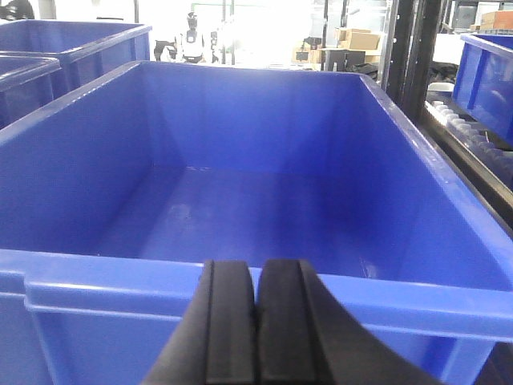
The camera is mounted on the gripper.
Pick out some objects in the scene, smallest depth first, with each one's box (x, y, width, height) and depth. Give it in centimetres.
1. blue plastic bin: [0, 62, 513, 323]; 51.5 cm
2. blue plastic bin: [0, 55, 62, 74]; 53.5 cm
3. blue plastic bin: [0, 20, 151, 76]; 69.2 cm
4. blue plastic bin: [453, 34, 60, 111]; 91.8 cm

